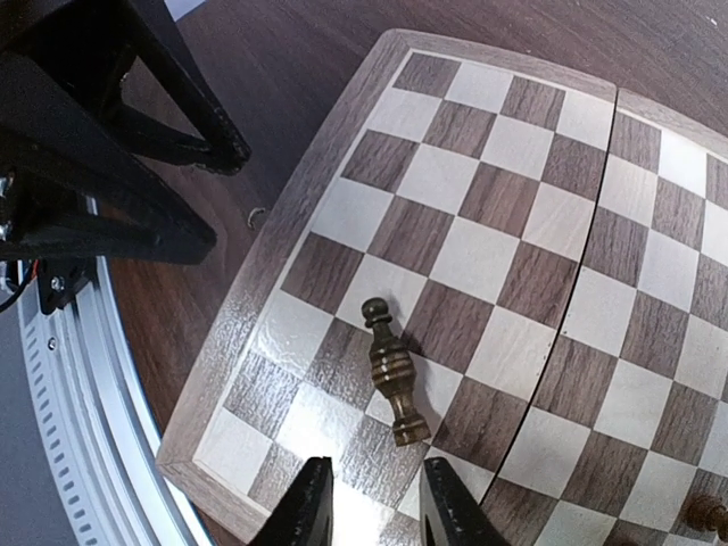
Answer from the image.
Prompt: Tell me how far into the scene the point at (618, 366) sits, measured from the camera. Measure in cm.
Response: 13.0

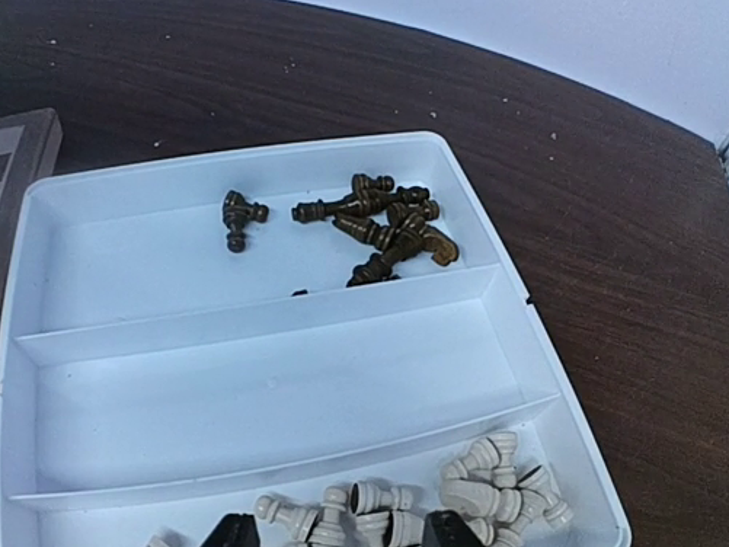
Prompt: Tell me how far into the scene the point at (323, 280) sits, measured from the camera. Measure in cm.
Response: 28.2

